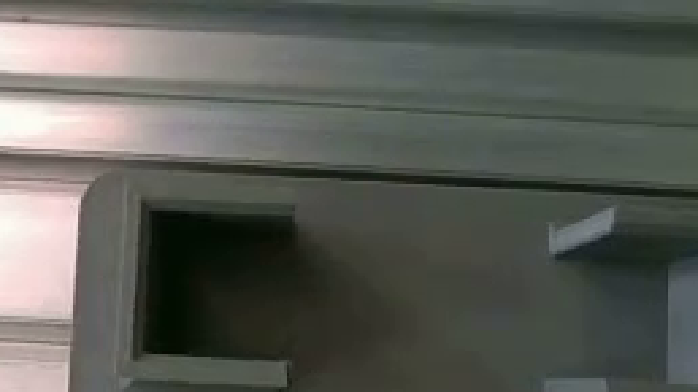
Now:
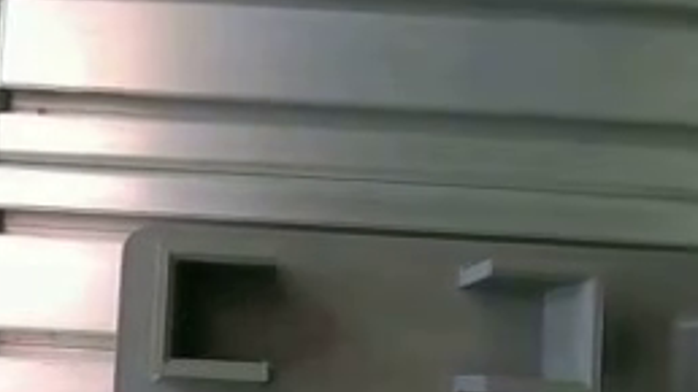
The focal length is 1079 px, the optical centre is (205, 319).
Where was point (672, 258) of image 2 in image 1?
out of view
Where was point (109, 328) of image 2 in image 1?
[63, 314]
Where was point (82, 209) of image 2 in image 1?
[25, 150]
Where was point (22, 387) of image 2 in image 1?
out of view
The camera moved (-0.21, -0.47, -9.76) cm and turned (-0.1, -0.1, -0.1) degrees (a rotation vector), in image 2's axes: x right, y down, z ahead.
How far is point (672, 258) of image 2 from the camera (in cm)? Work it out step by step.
Match in image 1: out of view, so can't triangulate
Depth ≈ 34.1 cm
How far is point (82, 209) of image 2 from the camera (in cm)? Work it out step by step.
Match in image 1: (25, 150)
Lens distortion: small
With the camera's turn undone = (25, 150) rotated by (0.1, 0.1, 0.1) degrees = (27, 148)
Shift in y = 148 - 209 = -61 px
Pixels from centre = 148 - 319 = -171 px
Depth = (focal length * move down - pixels from centre * move ahead) / shift = (1079 * (-0.47) - (-171) * (-9.76)) / (-61) = (-507.13 - 1668.96) / (-61) = -2176.09 / (-61) = 35.7 cm
